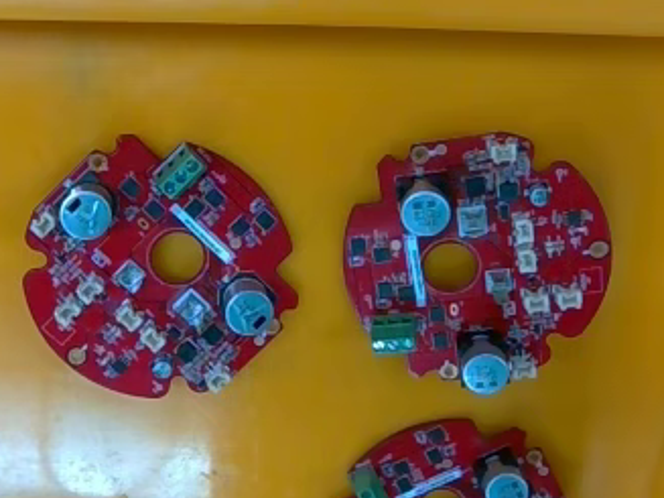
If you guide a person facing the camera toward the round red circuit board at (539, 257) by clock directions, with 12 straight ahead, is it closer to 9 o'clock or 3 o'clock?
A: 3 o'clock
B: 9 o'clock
B
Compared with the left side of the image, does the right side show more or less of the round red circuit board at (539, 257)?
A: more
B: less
A
